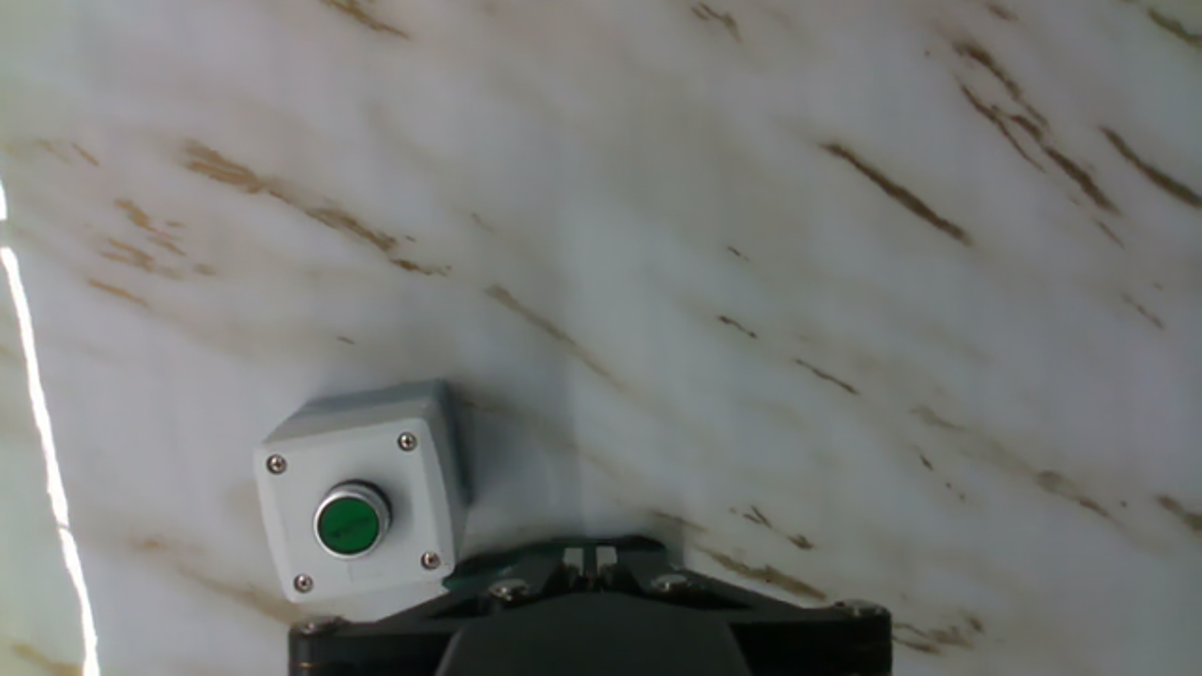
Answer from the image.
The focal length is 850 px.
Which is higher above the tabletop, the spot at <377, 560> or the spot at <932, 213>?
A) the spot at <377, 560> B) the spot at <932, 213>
A) the spot at <377, 560>

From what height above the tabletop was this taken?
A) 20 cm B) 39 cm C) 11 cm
B) 39 cm

